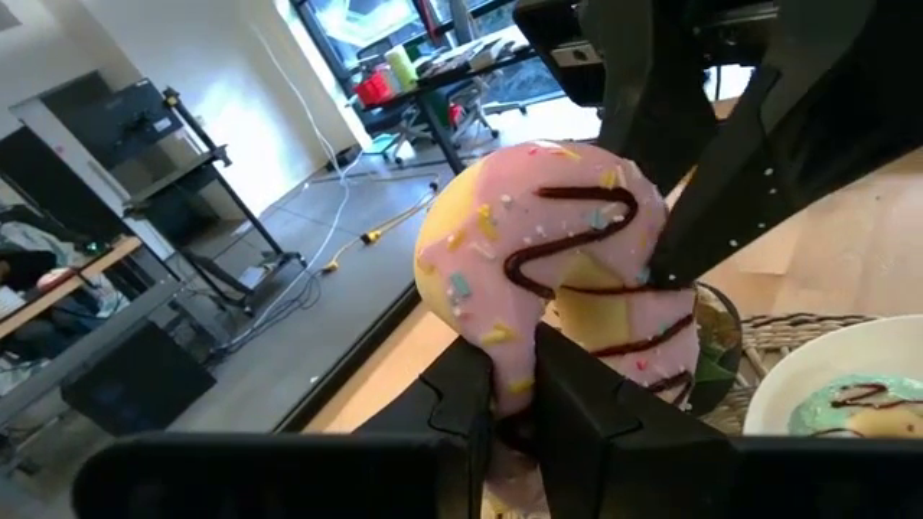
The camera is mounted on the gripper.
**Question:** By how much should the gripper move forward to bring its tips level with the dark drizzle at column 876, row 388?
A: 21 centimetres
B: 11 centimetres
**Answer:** B: 11 centimetres

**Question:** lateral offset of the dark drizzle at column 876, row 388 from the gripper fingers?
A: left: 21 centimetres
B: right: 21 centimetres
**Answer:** B: right: 21 centimetres

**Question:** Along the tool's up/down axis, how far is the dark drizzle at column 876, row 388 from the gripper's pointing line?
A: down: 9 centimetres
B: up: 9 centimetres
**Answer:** A: down: 9 centimetres

